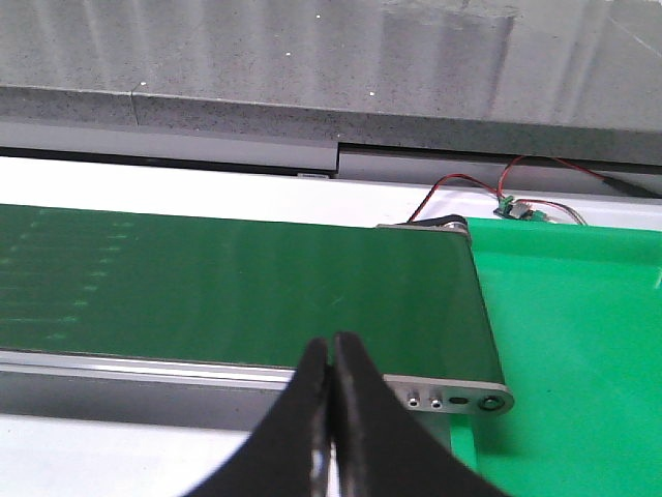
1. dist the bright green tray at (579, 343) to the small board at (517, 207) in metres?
0.169 meters
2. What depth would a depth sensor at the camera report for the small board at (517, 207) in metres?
0.532 meters
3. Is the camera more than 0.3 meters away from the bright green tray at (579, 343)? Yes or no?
yes
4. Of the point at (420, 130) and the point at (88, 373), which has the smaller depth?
the point at (88, 373)
